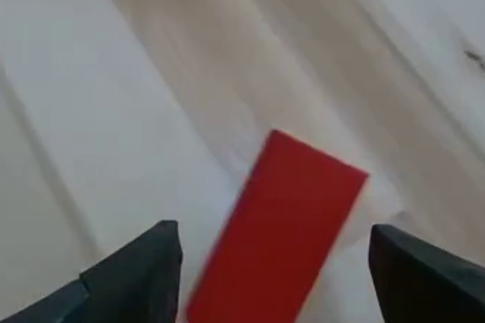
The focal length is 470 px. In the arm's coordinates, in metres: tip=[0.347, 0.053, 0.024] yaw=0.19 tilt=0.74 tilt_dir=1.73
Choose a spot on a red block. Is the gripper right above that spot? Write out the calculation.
Red block: pixel (303, 187)
Spot straight below the gripper: (278, 258)
Offset right in the image ≈ 0.006 m
Offset up in the image ≈ 0.017 m
Image right, in the arm's axes = (cos(yaw), sin(yaw)) = (cos(0.19), sin(0.19)) = (0.982, 0.189)
Image up, in the arm's axes = (-sin(yaw), cos(yaw)) = (-0.189, 0.982)
Move = offset right × image right + offset up × image up = 0.006 × (0.982, 0.189) + 0.017 × (-0.189, 0.982) = (0.003, 0.018) m
Goal = tip + move = (0.347, 0.053) + (0.003, 0.018) = (0.350, 0.071) m
Length of the move = √(0.003² + 0.018²) = 0.018 m
Lined up (within 0.02 m)? 0.018 < 0.02, so yes
